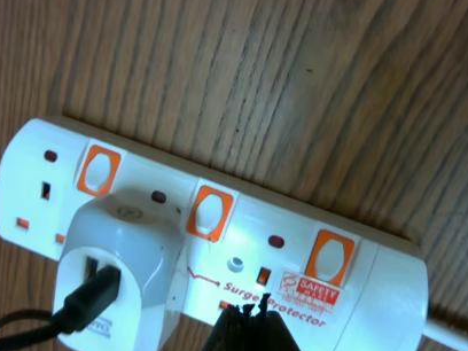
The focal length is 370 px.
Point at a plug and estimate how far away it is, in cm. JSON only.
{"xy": [123, 234], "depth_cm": 13.1}
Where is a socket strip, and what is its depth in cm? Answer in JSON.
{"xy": [340, 273], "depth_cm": 15.4}
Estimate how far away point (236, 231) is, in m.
0.157
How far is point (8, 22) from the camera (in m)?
0.179
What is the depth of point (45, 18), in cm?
17.5
